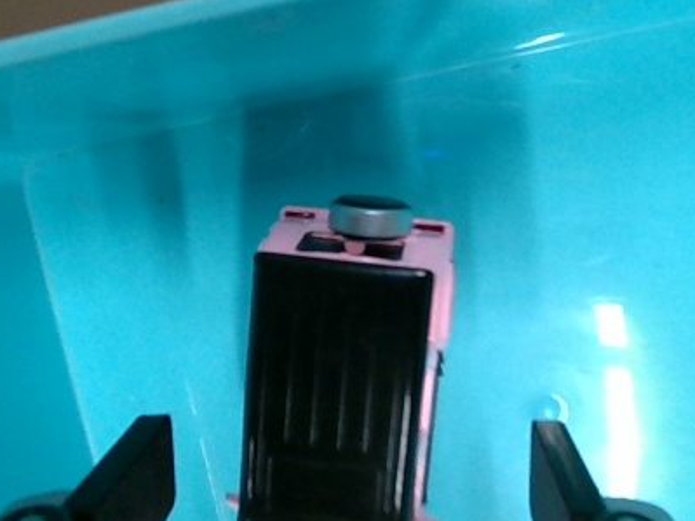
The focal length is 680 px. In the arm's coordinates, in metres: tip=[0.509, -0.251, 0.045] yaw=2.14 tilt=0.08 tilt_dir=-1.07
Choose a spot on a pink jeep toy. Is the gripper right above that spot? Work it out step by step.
Pink jeep toy: at (352, 279)
Where the gripper would land: (357, 441)
Error right in the image: about 0.001 m
Error up in the image: about 0.043 m
Image right, in the arm's axes = (cos(yaw), sin(yaw)) = (cos(2.14), sin(2.14)) = (-0.539, 0.842)
Image up, in the arm's axes = (-sin(yaw), cos(yaw)) = (-0.842, -0.539)
Move = error right * image right + error up * image up = 0.001 * (-0.539, 0.842) + 0.043 * (-0.842, -0.539) = (-0.037, -0.022) m
New position = tip + move = (0.509, -0.251) + (-0.037, -0.022) = (0.472, -0.273) m
Distance to move = sqrt((-0.037)^2 + (-0.022)^2) = 0.043 m
Lined up (within 0.02 m)? 0.043 >= 0.02, so no
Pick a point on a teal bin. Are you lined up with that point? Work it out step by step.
Teal bin: at (669, 101)
Where the gripper would land: (357, 441)
Error right in the image: about 0.086 m
Error up in the image: about 0.081 m
Image right, in the arm's axes = (cos(yaw), sin(yaw)) = (cos(2.14), sin(2.14)) = (-0.539, 0.842)
Image up, in the arm's axes = (-sin(yaw), cos(yaw)) = (-0.842, -0.539)
Move = error right * image right + error up * image up = 0.086 * (-0.539, 0.842) + 0.081 * (-0.842, -0.539) = (-0.115, 0.029) m
New position = tip + move = (0.509, -0.251) + (-0.115, 0.029) = (0.394, -0.222) m
Distance to move = sqrt((-0.115)^2 + 0.029^2) = 0.119 m
Lined up (within 0.02 m)? 0.119 >= 0.02, so no
